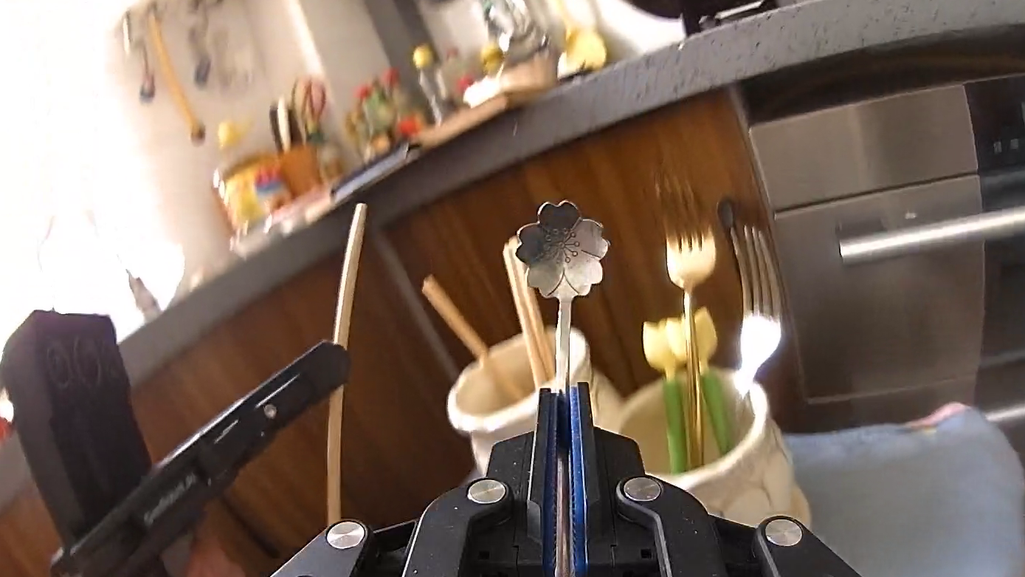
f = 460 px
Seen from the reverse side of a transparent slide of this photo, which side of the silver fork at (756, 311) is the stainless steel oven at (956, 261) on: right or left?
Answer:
left
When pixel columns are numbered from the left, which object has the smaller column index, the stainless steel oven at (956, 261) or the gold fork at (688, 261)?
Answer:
the gold fork
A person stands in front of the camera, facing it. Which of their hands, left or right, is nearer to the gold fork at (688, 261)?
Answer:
left
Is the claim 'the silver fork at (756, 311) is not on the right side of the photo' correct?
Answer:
no
